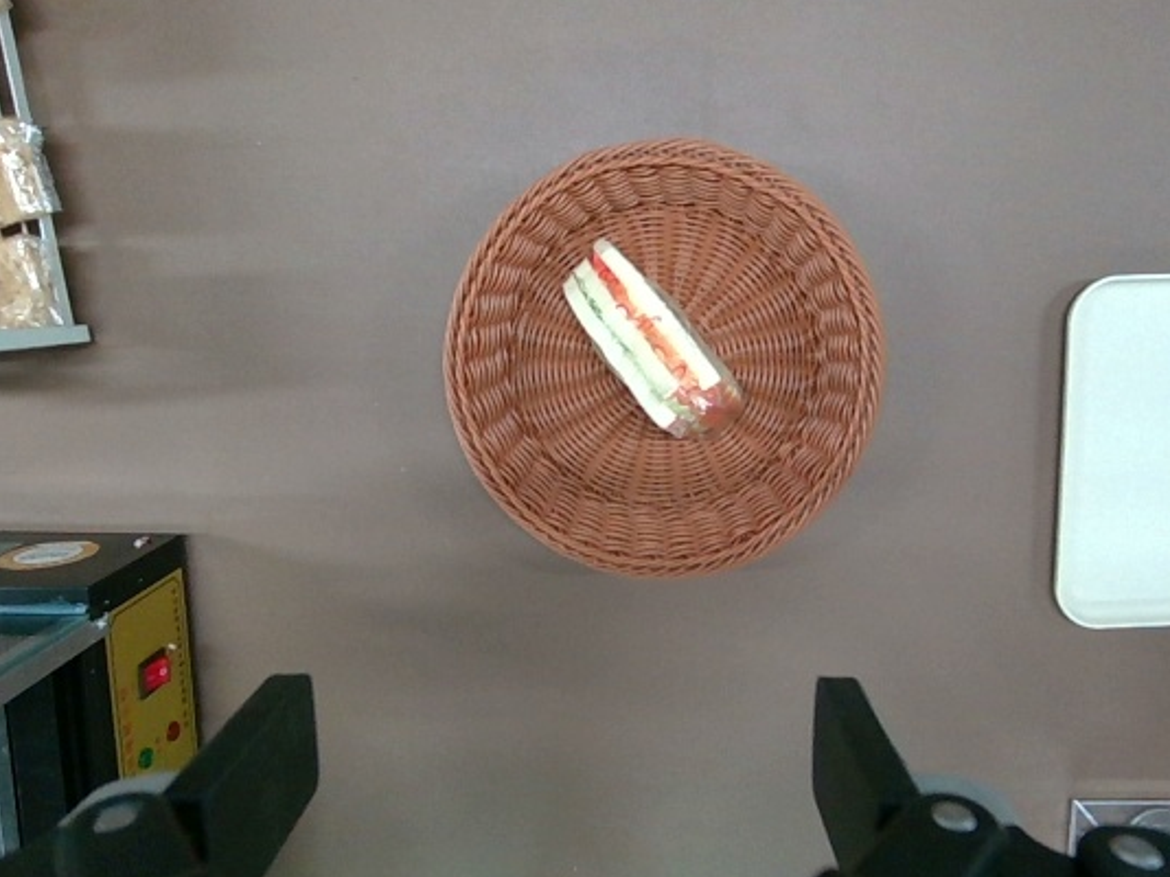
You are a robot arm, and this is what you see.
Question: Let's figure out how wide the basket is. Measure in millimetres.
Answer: 292 mm.

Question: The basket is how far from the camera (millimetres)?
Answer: 593 mm.

